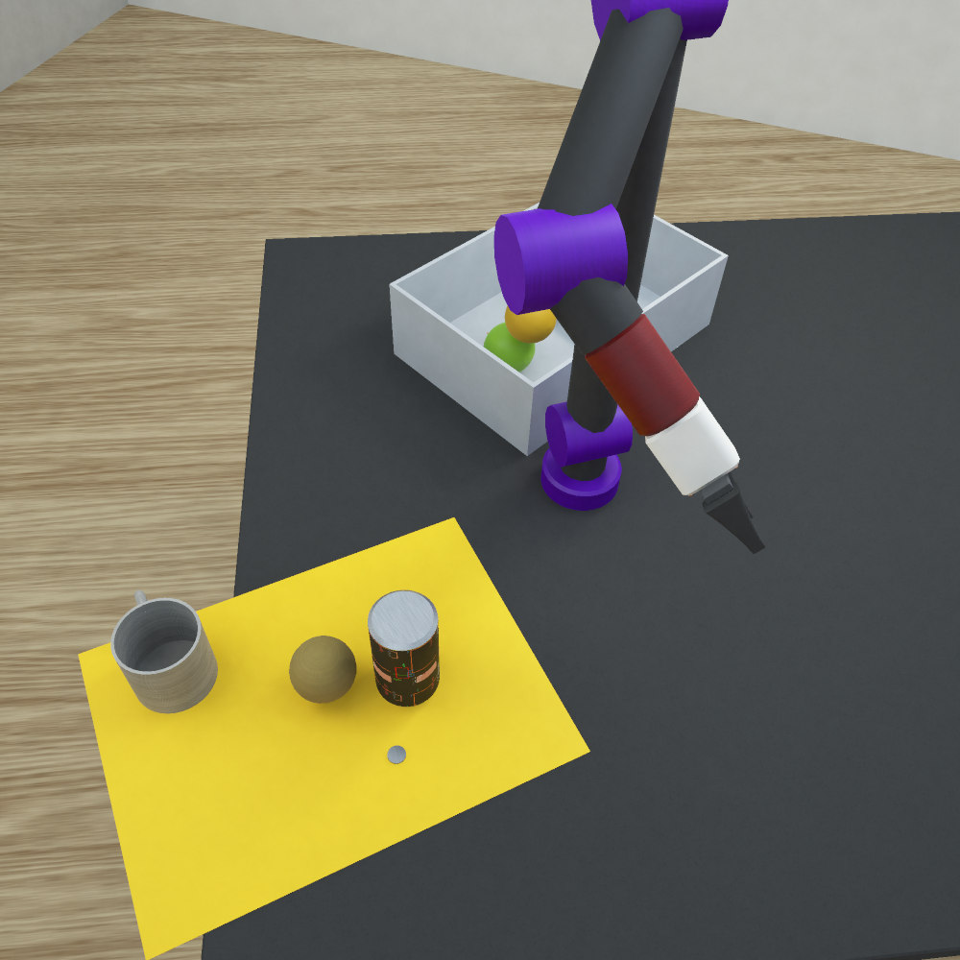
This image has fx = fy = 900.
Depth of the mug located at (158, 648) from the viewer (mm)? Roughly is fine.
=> The distance between the lens and the mug located at (158, 648) is 949 mm.
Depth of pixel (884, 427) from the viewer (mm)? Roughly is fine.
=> The distance between the lens and pixel (884, 427) is 1188 mm.
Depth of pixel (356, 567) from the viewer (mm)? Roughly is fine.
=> The distance between the lens and pixel (356, 567) is 1025 mm.
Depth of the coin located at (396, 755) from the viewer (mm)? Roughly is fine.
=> The distance between the lens and the coin located at (396, 755) is 882 mm.
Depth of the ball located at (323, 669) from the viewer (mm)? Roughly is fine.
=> The distance between the lens and the ball located at (323, 669) is 873 mm.
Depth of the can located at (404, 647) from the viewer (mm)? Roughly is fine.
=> The distance between the lens and the can located at (404, 647) is 825 mm.
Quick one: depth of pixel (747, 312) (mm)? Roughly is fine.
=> From the viewpoint of this photo, pixel (747, 312) is 1335 mm away.
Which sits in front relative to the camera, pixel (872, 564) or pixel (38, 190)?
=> Out of pixel (872, 564) and pixel (38, 190), closest to the camera is pixel (872, 564).
